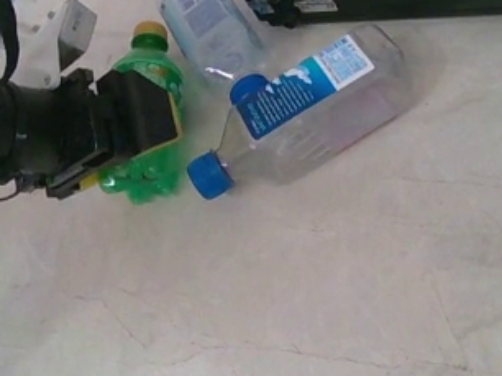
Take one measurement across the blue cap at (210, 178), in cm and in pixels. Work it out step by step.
True size: about 2.8 cm
Edge pixels: (198, 158), (219, 194)
Size in pixels = sqrt((219 - 198)^2 + (194 - 158)^2) = 42 px
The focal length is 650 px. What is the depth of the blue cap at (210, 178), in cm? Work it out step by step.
Distance from the camera = focal length * true size / size in pixels = 650 * 2.8 / 42 = 43.3 cm
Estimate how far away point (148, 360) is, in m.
0.434
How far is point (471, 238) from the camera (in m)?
0.374
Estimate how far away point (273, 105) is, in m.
0.423
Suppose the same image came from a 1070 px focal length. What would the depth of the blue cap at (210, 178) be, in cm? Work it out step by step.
Distance from the camera = focal length * true size / size in pixels = 1070 * 2.8 / 42 = 71.3 cm
